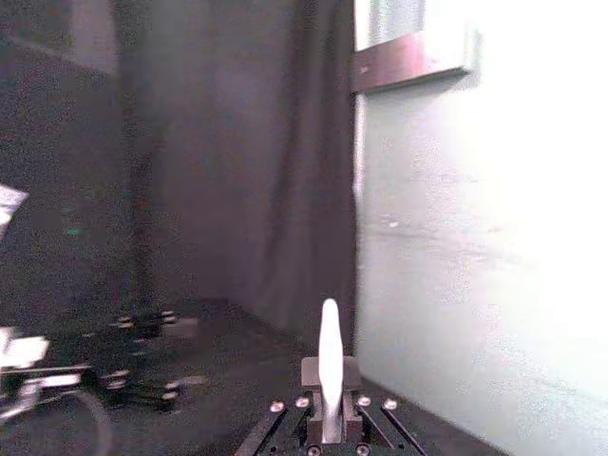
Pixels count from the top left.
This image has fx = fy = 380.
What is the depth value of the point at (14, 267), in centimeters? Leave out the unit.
66.0

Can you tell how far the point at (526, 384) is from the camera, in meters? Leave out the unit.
0.641

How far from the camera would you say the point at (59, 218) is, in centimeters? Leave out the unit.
68.0

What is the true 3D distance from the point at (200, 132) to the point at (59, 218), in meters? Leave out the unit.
0.311

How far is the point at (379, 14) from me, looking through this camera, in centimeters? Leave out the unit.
81.6

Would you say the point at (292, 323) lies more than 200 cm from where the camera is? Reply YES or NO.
NO

